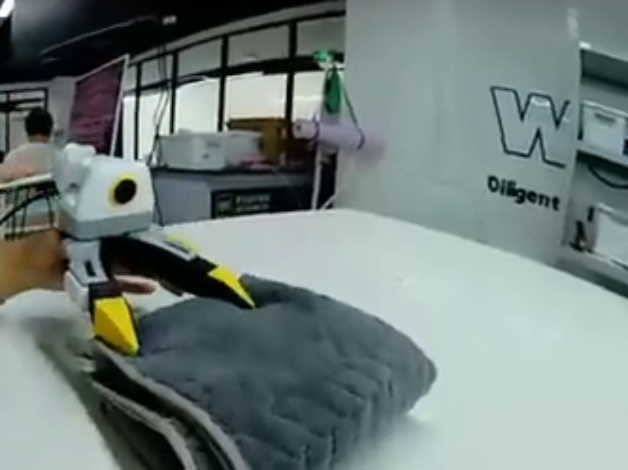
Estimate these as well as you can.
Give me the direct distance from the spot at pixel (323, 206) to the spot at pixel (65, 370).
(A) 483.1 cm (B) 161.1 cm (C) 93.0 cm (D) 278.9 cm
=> (D) 278.9 cm
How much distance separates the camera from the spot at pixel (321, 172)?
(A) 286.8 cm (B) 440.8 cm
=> (A) 286.8 cm
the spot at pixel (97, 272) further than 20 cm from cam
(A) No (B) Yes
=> (B) Yes
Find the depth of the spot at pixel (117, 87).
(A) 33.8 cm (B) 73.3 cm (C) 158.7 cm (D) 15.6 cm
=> (B) 73.3 cm
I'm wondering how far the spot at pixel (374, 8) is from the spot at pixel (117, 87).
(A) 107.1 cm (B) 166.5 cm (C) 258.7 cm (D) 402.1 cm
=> (C) 258.7 cm
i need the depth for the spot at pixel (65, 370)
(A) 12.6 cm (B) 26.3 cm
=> (B) 26.3 cm
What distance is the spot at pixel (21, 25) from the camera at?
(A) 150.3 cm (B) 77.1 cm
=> (B) 77.1 cm
